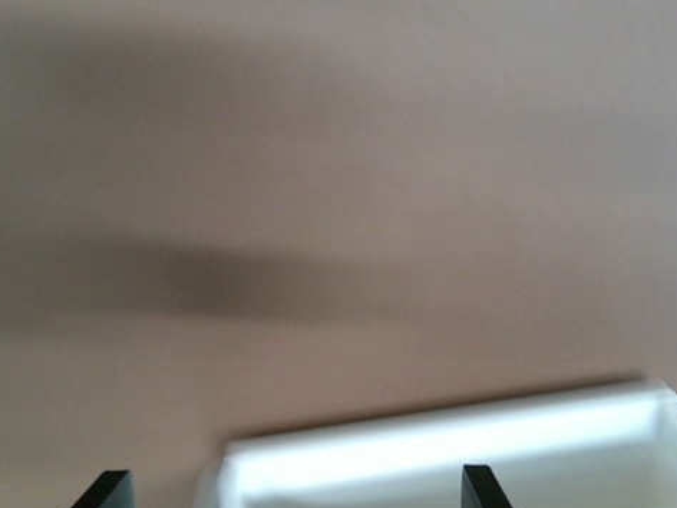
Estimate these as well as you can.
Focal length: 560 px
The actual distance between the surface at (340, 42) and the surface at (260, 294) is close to 126 millimeters.
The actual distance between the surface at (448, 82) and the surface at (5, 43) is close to 186 millimeters.
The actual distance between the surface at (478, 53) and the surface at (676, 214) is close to 137 millimeters.
